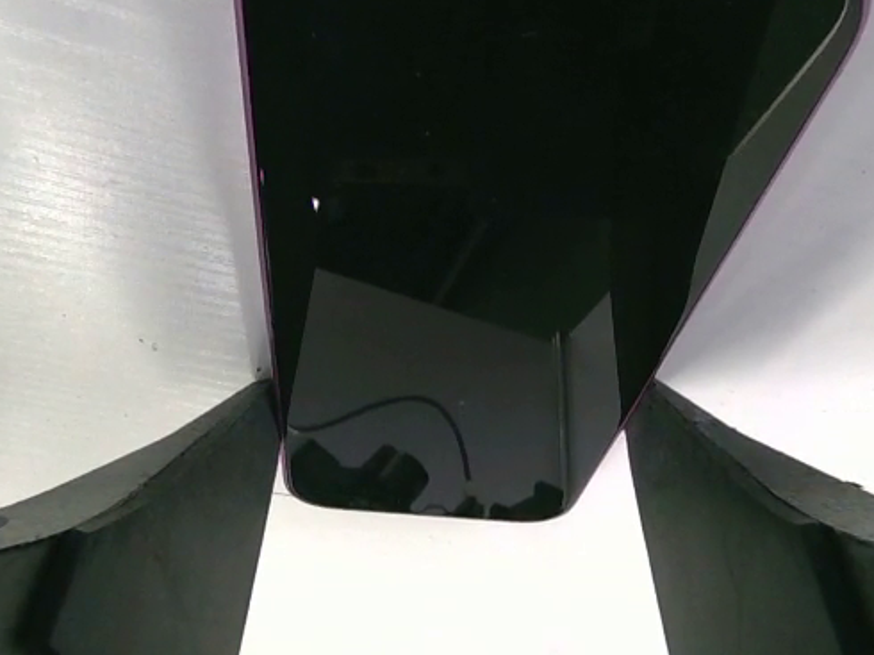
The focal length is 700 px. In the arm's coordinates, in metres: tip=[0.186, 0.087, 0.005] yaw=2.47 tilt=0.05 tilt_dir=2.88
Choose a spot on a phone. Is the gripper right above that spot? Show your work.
Phone: at (511, 74)
Spot straight below the gripper: (453, 389)
Offset right in the picture ≈ 0.008 m
Offset up in the picture ≈ 0.077 m
Picture right, in the arm's axes = (cos(yaw), sin(yaw)) = (cos(2.47), sin(2.47)) = (-0.783, 0.622)
Picture up, in the arm's axes = (-sin(yaw), cos(yaw)) = (-0.622, -0.783)
Move = offset right × picture right + offset up × picture up = 0.008 × (-0.783, 0.622) + 0.077 × (-0.622, -0.783) = (-0.054, -0.055) m
Goal = tip + move = (0.186, 0.087) + (-0.054, -0.055) = (0.132, 0.032) m
Distance to move = √((-0.054)² + (-0.055)²) = 0.077 m
Lined up (within 0.02 m)? 0.077 ≥ 0.02, so no
